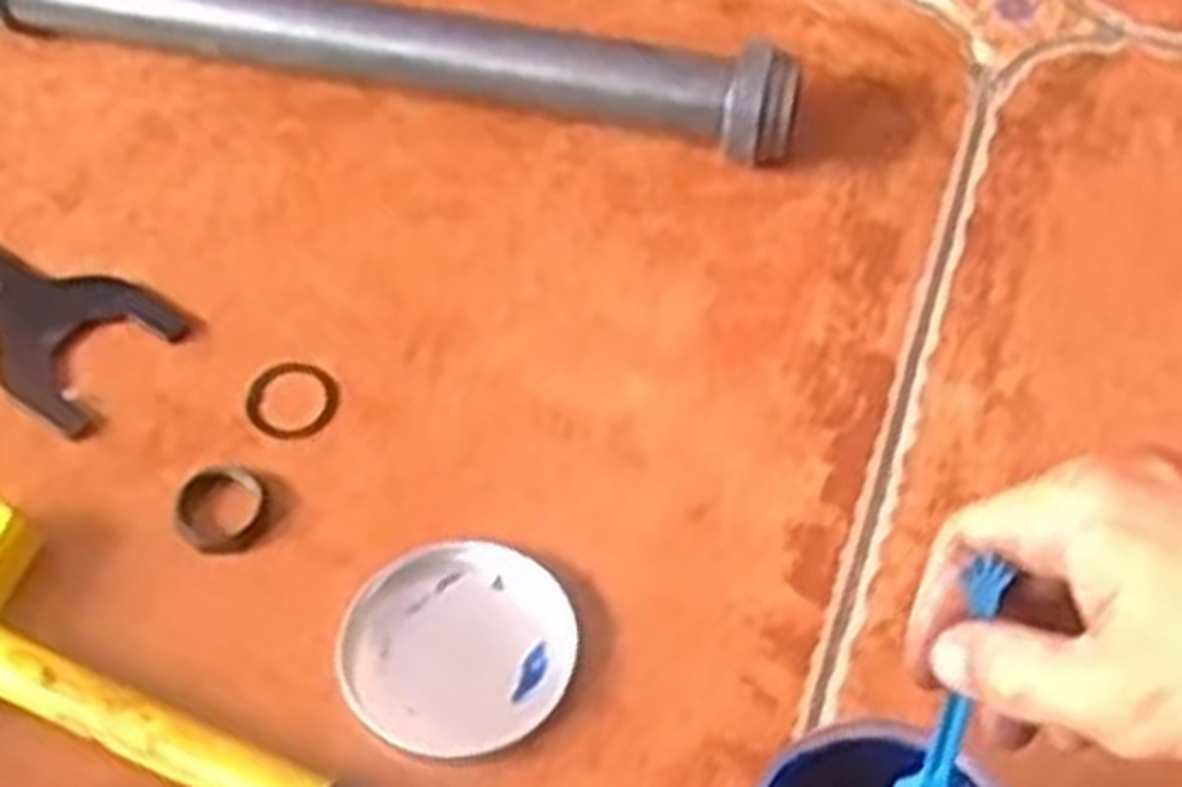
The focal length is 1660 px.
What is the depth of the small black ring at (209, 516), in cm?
64.0
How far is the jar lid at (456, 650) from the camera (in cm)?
61.4
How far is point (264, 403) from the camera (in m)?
0.667
